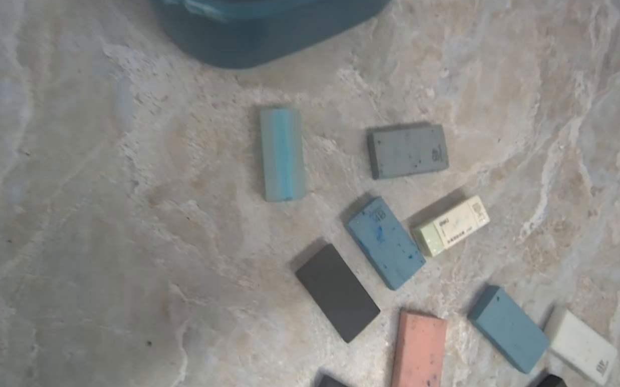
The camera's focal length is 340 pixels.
<question>depth from camera for the surface at (418, 341)</question>
<answer>182mm</answer>
<question>How far do you reckon the surface at (460, 178) is from the surface at (40, 28)?</question>
<answer>242mm</answer>
<question>How far does the surface at (243, 325) sit from the surface at (418, 341)?</question>
<answer>95mm</answer>
<question>So how far is the surface at (4, 252) from the surface at (273, 350)?</question>
<answer>138mm</answer>
<question>does the surface at (243, 325) sit closer to the lens than the surface at (460, 178) does
(yes/no)</question>
<answer>yes</answer>
